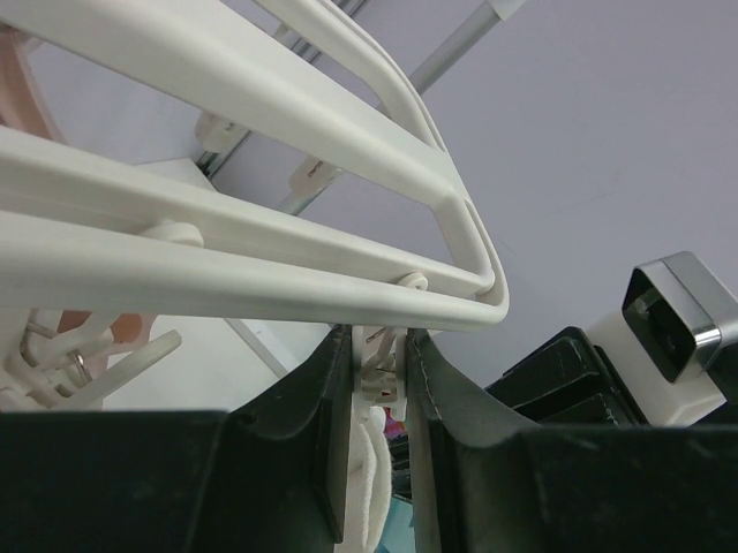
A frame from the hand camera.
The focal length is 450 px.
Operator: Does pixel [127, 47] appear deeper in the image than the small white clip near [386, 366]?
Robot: No.
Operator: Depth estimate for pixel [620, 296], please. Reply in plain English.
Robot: Pixel [620, 296] is at a depth of 67.5 centimeters.
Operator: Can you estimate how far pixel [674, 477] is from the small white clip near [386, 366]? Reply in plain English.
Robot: The small white clip near [386, 366] and pixel [674, 477] sit about 10.8 centimeters from each other.
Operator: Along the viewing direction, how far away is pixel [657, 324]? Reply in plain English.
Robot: The camera is separated from pixel [657, 324] by 18.9 centimeters.
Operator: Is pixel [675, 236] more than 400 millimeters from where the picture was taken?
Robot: Yes.
